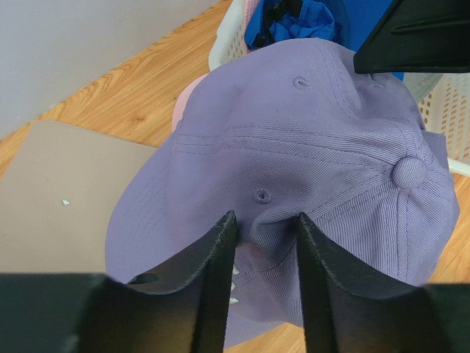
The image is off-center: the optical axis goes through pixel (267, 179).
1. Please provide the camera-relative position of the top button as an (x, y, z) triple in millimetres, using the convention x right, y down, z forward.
(69, -5, 154)
